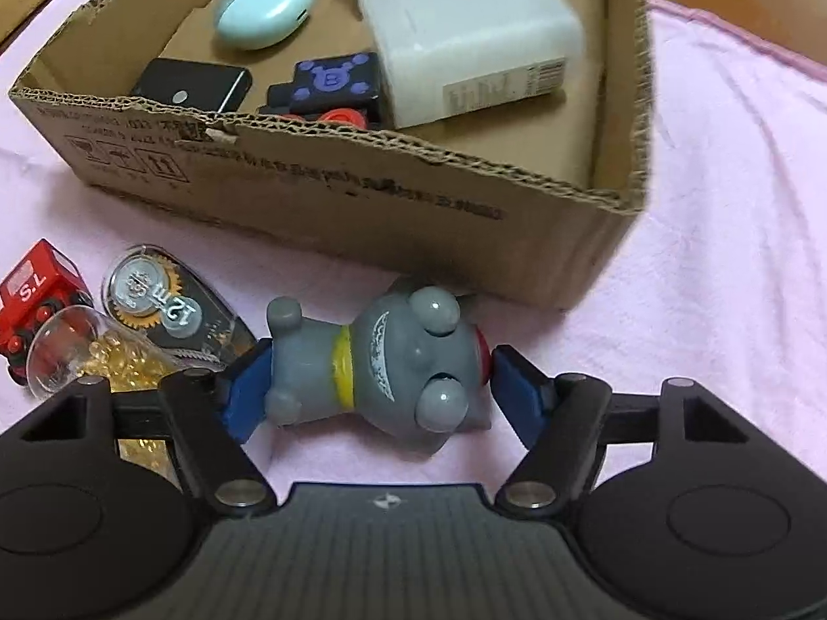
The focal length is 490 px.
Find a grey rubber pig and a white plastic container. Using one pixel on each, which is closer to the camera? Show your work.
Grey rubber pig: at (412, 367), depth ≈ 12.2 cm
White plastic container: at (474, 38), depth ≈ 17.0 cm
Depths: 12.2 < 17.0
Closer: grey rubber pig
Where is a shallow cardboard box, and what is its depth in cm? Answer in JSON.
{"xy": [489, 201], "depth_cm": 12.3}
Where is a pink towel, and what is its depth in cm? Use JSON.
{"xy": [770, 275], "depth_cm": 17.0}
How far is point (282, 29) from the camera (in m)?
0.22
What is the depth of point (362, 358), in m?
0.13
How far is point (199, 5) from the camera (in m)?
0.26
